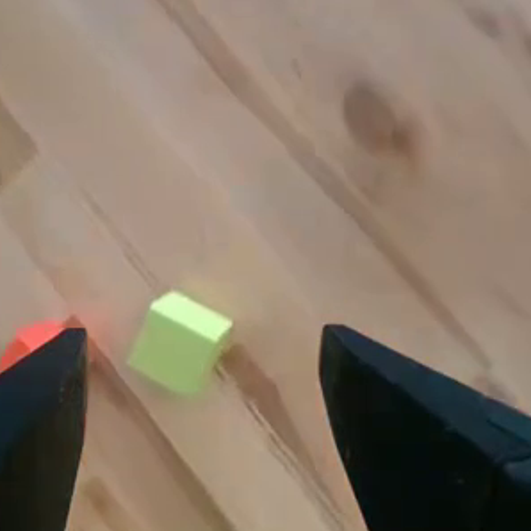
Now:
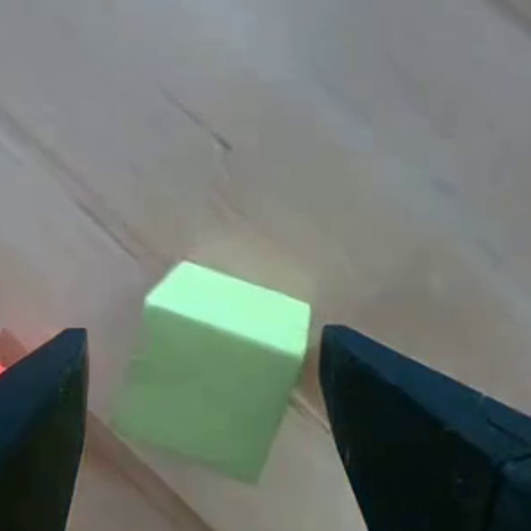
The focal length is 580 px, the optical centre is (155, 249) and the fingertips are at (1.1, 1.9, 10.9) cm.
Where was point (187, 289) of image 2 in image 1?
[173, 305]
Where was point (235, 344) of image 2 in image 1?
[192, 336]
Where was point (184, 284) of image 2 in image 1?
[171, 302]
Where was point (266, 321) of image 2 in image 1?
[209, 327]
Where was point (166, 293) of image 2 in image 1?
[161, 305]
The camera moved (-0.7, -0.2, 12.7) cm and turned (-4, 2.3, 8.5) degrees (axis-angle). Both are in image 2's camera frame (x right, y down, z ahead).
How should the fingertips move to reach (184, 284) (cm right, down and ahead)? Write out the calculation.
Same point in image 1: (171, 302)
Lens distortion: small
Without the rotation = (171, 302) rotated by (4, -2.3, -8.5) degrees = (152, 260)
Disparity in x = 152 - 184 = -32 px
Pixels from centre = 152 - 155 = -3 px
Depth = (focal length * move right - pixels from centre * move ahead) / disparity = (580 * (-0.7) - (-3) * 12.7) / (-32) = (-406 - (-38.1)) / (-32) = -367.9 / (-32) = 11.5 cm
Right of the camera = (x - centre x) * depth / focal length = (184 - 155) * 11.5 / 580 = 0.6 cm
Down from the camera = (y - centre y) * depth / focal length = (284 - 249) * 11.5 / 580 = 0.7 cm
From the fingertips = (right, down, depth) - fingertips = (0.6, 0.7, 11.5) - (1.1, 1.9, 10.9) = (-0.5, -1.2, 0.6) cm
Would closing now pinch that exact spot? maybe
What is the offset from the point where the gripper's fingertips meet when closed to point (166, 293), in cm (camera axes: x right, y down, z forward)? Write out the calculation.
Same point in image 1: (161, 305)
Lens distortion: small, but the shift is too small to rely on once the turn is undone
Depth by eye: about 10.5 cm
Right of the camera = (x - centre x) * depth / focal length = (166 - 155) * 10.5 / 580 = 0.2 cm
Down from the camera = (y - centre y) * depth / focal length = (293 - 249) * 10.5 / 580 = 0.8 cm
From the fingertips = (right, down, depth) - fingertips = (0.2, 0.8, 10.5) - (1.1, 1.9, 10.9) = (-0.9, -1.1, -0.4) cm
Would closing now pinch that exact spot? maybe
